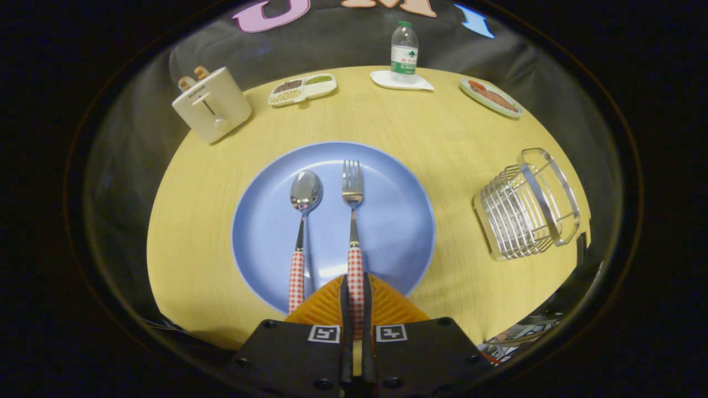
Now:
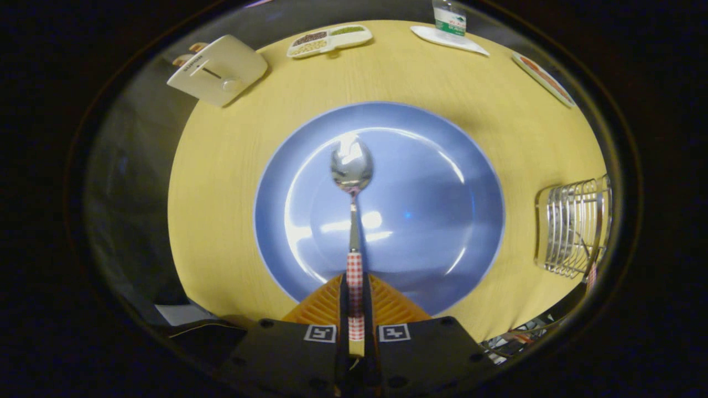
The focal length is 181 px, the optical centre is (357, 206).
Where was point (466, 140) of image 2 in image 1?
[396, 162]
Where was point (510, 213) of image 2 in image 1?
[451, 216]
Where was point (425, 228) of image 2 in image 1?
[370, 234]
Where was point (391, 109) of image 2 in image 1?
[340, 147]
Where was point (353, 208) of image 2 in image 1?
[310, 221]
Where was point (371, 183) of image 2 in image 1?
[319, 204]
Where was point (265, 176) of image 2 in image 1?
[244, 197]
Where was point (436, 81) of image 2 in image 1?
[381, 123]
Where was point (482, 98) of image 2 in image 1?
[420, 131]
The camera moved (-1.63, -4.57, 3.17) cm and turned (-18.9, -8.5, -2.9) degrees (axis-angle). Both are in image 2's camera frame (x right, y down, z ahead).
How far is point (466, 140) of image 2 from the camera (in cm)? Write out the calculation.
Same point in image 1: (396, 162)
Lens distortion: too large to triangulate
Estimated depth: about 11.9 cm
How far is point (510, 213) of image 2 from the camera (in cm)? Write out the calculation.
Same point in image 1: (451, 216)
Lens distortion: too large to triangulate
Estimated depth: about 12.8 cm
